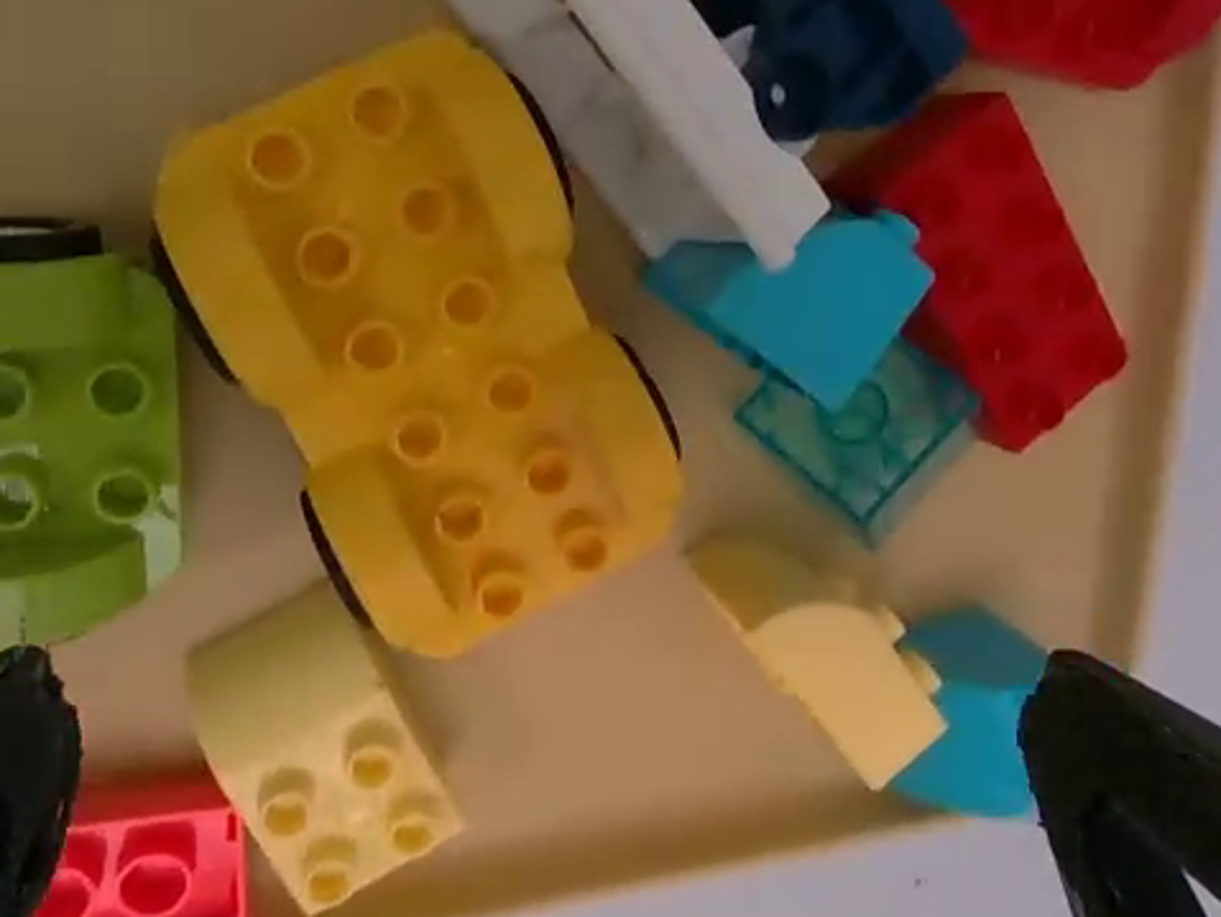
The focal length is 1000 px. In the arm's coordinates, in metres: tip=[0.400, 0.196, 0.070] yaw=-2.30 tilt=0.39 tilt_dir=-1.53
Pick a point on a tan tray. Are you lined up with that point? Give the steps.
Tan tray: at (31, 6)
Where the gripper would land: (417, 483)
Offset right in the image ≈ -0.055 m
Offset up in the image ≈ 0.076 m
Image right, in the arm's axes = (cos(yaw), sin(yaw)) = (cos(-2.30), sin(-2.30)) = (-0.666, -0.746)
Image up, in the arm's axes = (-sin(yaw), cos(yaw)) = (0.746, -0.666)
Move = offset right × image right + offset up × image up = -0.055 × (-0.666, -0.746) + 0.076 × (0.746, -0.666) = (0.093, -0.010) m
New position = tip + move = (0.400, 0.196) + (0.093, -0.010) = (0.493, 0.186) m
Distance to move = √(0.093² + (-0.010)²) = 0.094 m
Lined up (within 0.02 m)? 0.094 ≥ 0.02, so no
